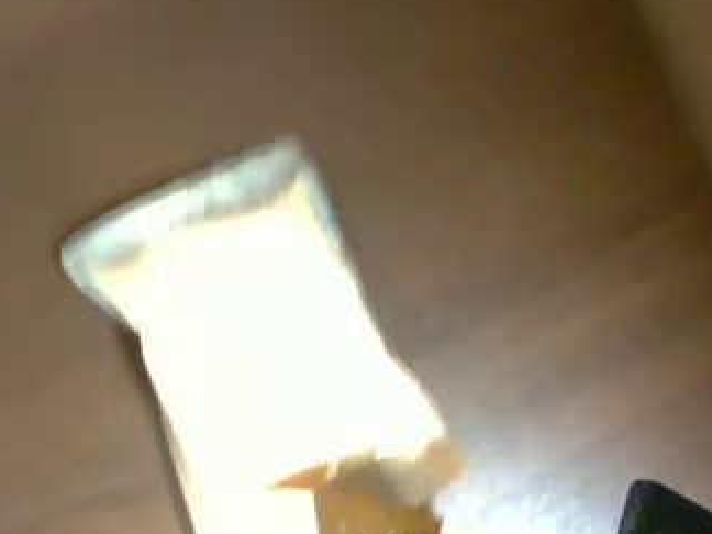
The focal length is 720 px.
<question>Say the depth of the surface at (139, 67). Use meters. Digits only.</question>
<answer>0.418</answer>
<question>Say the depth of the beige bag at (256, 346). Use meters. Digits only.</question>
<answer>0.405</answer>
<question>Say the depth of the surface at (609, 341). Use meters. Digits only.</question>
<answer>0.489</answer>
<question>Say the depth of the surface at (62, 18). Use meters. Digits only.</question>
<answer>0.408</answer>
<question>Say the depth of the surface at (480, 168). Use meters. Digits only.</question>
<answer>0.474</answer>
